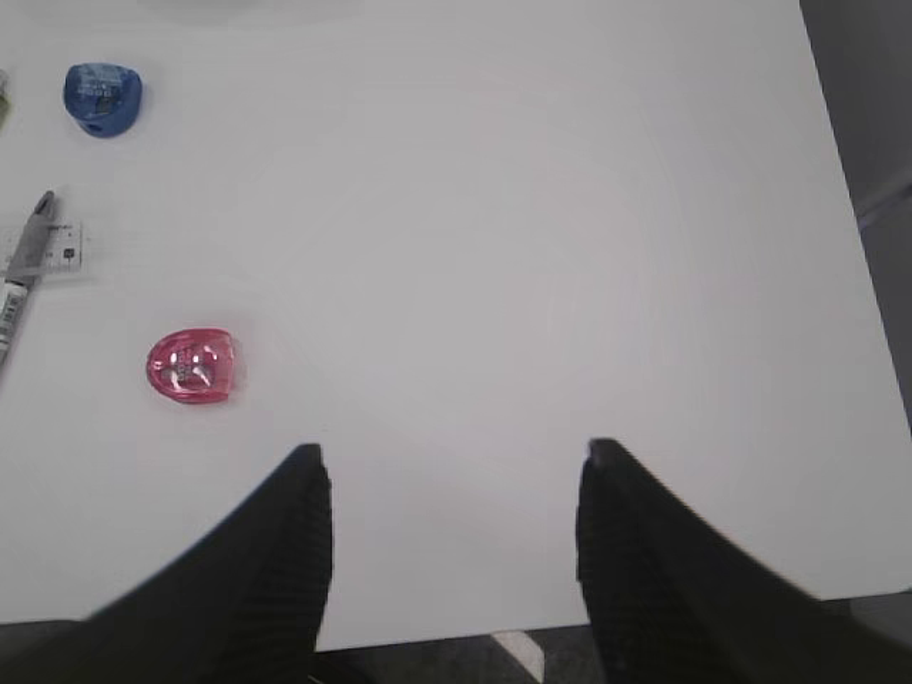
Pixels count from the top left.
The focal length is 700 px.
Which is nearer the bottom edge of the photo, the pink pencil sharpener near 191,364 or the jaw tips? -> the jaw tips
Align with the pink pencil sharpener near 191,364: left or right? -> left
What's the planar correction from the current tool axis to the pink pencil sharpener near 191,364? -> 12.8 cm left, 9.6 cm down
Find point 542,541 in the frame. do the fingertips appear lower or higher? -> higher
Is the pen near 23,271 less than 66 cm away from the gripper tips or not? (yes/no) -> yes
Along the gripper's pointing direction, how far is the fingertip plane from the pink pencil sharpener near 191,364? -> 21.8 cm
